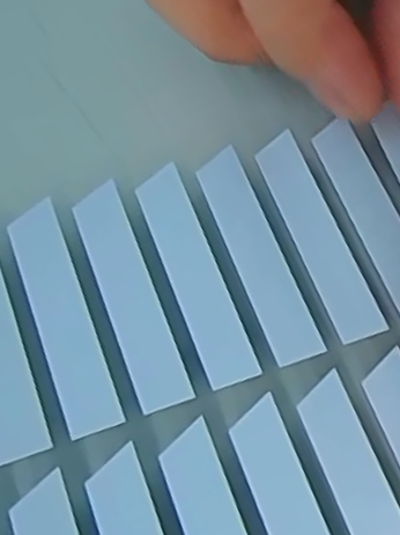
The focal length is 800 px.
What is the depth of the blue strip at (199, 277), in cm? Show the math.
Edge pixels: (154, 174), (238, 382)
Physical span ≈ 3.9 cm
Apparent span = √((238 − 154)² + (382 − 174)²) = 224 px
Distance = focal length × physical span / apparent span = 800 × 3.9 / 224 = 13.9 cm
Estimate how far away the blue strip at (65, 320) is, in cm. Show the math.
Edge pixels: (25, 212), (99, 430)
Physical span ≈ 3.8 cm
Apparent span = √((99 − 25)² + (430 − 212)²) = 230 px
Distance = focal length × physical span / apparent span = 800 × 3.8 / 230 = 13.2 cm
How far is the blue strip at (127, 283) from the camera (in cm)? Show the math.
Edge pixels: (91, 195), (170, 406)
Physical span ≈ 3.8 cm
Apparent span = √((170 − 91)² + (406 − 195)²) = 225 px
Distance = focal length × physical span / apparent span = 800 × 3.8 / 225 = 13.5 cm
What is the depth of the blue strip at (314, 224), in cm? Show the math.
Edge pixels: (270, 142), (367, 336)
Physical span ≈ 3.8 cm
Apparent span = √((367 − 270)² + (336 − 142)²) = 217 px
Distance = focal length × physical span / apparent span = 800 × 3.8 / 217 = 14.0 cm
